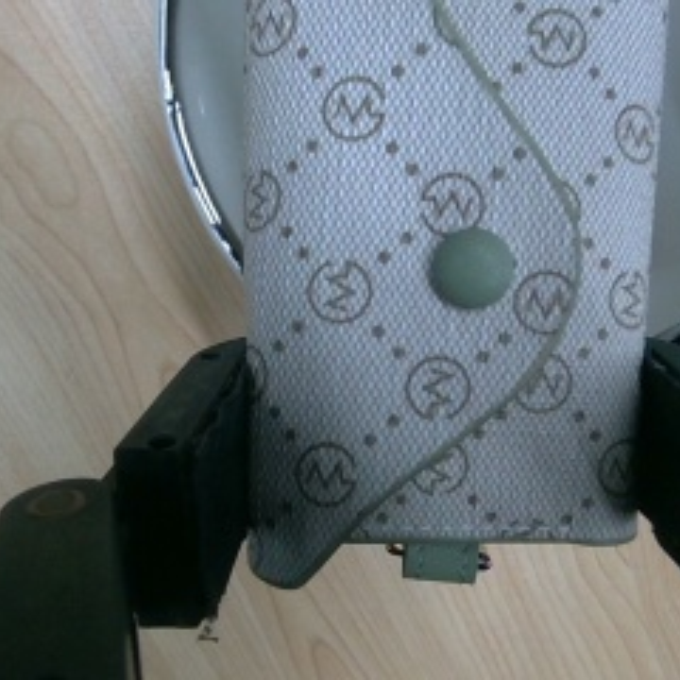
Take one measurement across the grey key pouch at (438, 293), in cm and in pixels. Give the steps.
Real size ≈ 5.2 cm
Edges: (250, 293), (644, 293)
Apparent size = 644 − 250 = 394 px
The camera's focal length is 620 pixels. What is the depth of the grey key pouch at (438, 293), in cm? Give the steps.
Depth = focal length × real size / apparent size = 620 × 5.2 / 394 = 8.2 cm
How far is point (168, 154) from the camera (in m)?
0.178
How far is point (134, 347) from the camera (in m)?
0.186
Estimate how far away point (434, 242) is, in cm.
7.9
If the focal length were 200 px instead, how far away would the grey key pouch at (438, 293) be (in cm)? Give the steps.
Depth = focal length × real size / apparent size = 200 × 5.2 / 394 = 2.6 cm
